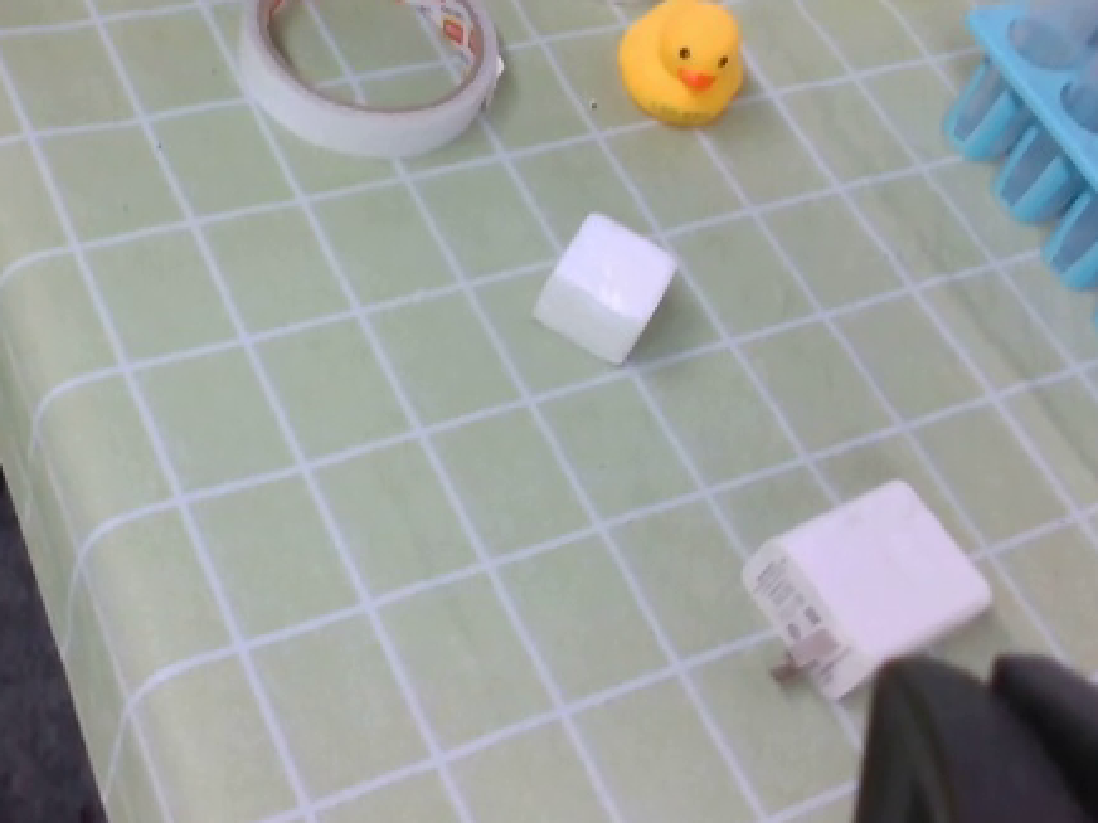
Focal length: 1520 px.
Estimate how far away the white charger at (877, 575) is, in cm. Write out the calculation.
Actual span ≈ 6.1 cm
Endpoints: (779, 634), (948, 533)
Span in pixels = √((948 - 779)² + (634 - 533)²) = 197 px
Distance from the camera = focal length × actual span / span in pixels = 1520 × 6.1 / 197 = 47.1 cm
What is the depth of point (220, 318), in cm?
49.3
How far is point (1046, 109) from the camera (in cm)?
55.4
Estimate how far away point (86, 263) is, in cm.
49.7
